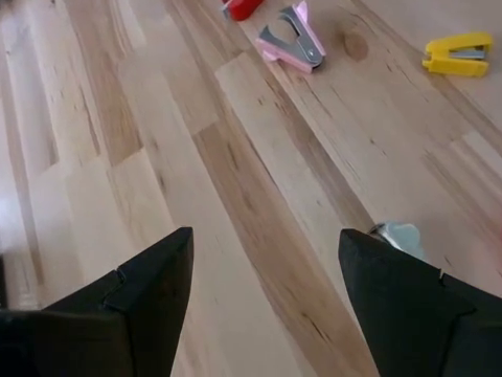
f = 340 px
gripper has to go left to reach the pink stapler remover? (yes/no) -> No
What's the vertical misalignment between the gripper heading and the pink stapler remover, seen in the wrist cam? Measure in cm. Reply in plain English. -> I'd say 6.7 centimetres up.
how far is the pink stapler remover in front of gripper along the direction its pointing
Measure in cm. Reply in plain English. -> 20.0 centimetres.
